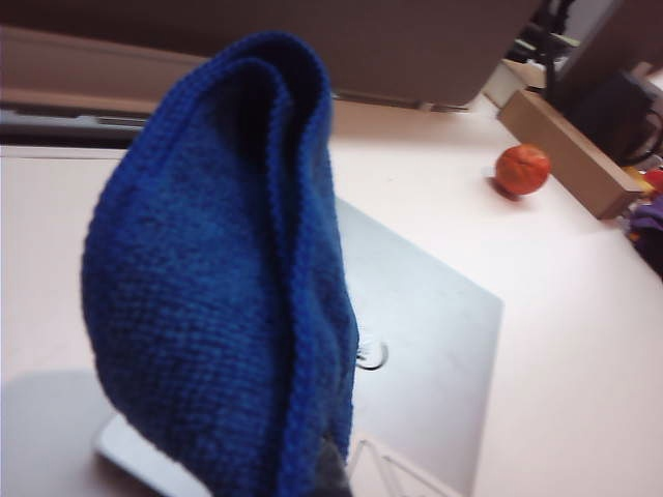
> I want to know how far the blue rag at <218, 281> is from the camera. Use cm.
8.3 cm
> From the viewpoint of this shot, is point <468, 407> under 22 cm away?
No
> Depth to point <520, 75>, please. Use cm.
101.1 cm
